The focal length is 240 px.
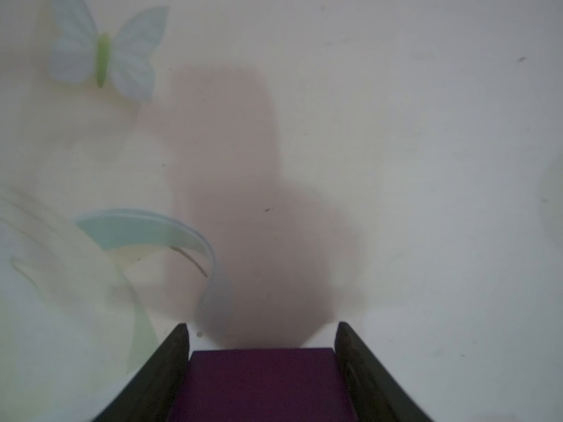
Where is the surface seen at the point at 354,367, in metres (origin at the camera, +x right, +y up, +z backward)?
(0.024, -0.048, -0.082)

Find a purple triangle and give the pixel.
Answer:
(264,383)

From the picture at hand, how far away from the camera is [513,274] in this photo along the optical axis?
110 millimetres

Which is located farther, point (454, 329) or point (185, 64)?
point (454, 329)

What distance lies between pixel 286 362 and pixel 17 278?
0.12 meters

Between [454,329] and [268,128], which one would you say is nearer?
[268,128]

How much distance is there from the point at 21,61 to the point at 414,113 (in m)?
0.15

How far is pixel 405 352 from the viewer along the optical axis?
0.12 meters

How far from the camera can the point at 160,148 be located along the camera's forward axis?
9.0 centimetres

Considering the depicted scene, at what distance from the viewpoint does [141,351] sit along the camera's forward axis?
4.23 inches

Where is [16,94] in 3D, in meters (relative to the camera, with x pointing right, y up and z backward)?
(-0.102, 0.042, -0.082)

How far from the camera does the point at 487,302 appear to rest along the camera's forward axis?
11.2cm

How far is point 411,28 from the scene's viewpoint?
3.43 inches

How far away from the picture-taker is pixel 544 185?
10.3 cm

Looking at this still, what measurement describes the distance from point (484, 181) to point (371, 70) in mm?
62

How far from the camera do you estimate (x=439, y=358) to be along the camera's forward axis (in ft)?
0.38

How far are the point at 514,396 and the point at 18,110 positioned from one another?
24.6 centimetres
